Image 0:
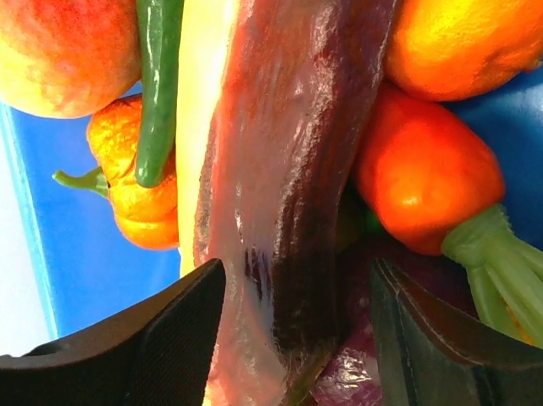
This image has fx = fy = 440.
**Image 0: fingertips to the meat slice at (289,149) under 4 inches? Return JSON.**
{"result": true}

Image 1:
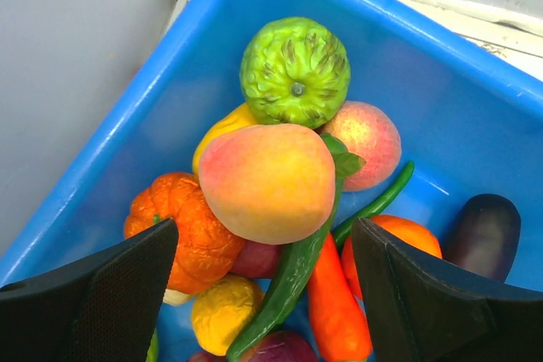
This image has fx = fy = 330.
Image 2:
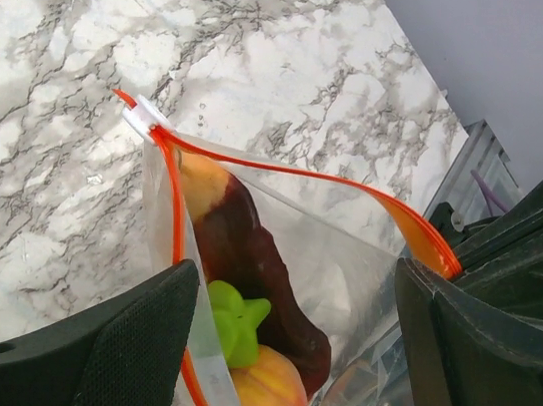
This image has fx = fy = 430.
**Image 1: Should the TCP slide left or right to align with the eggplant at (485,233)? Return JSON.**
{"result": "right"}

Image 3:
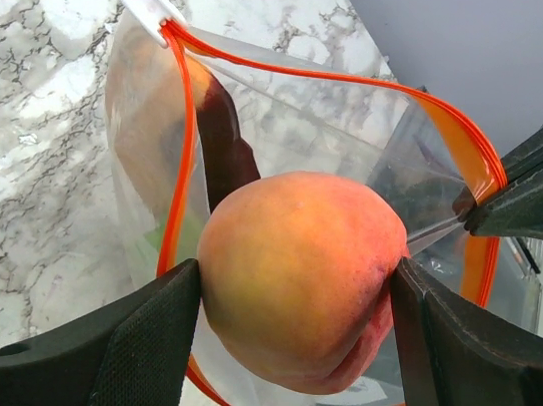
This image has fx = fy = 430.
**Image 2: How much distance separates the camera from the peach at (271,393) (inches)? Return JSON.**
{"result_in": 10.8}

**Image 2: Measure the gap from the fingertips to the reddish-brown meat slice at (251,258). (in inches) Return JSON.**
{"result_in": 4.6}

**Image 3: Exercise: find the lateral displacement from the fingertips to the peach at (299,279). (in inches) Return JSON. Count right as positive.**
{"right_in": 0.1}

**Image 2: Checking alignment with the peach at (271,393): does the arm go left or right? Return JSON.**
{"result": "left"}

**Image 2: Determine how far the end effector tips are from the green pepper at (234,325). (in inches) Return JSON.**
{"result_in": 4.5}

